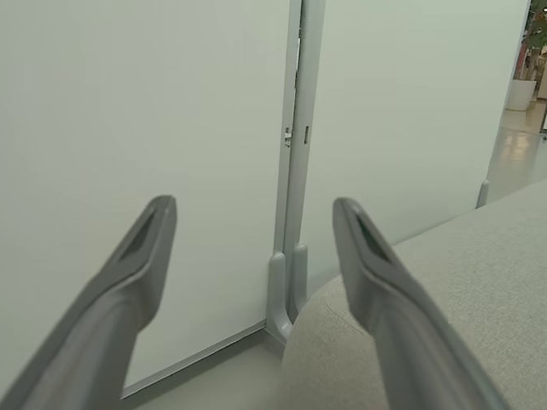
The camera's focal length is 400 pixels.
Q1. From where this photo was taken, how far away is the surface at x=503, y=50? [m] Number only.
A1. 1.215

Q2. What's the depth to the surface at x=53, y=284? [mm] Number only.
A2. 529

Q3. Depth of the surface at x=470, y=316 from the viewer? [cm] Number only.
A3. 47.8

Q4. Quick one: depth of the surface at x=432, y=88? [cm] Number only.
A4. 102.4

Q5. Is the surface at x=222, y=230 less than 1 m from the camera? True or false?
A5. True.

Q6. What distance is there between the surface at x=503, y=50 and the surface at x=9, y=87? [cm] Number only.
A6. 132.3

